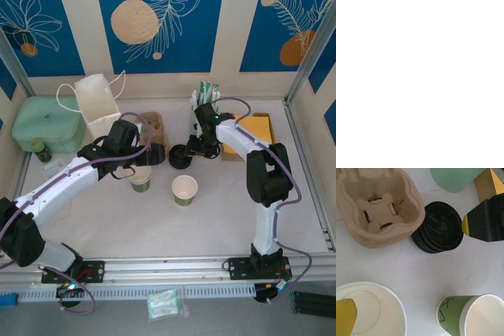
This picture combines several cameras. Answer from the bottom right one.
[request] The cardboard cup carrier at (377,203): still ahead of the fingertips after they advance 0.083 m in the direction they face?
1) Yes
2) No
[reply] 1
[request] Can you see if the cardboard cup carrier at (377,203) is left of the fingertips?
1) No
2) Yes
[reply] 2
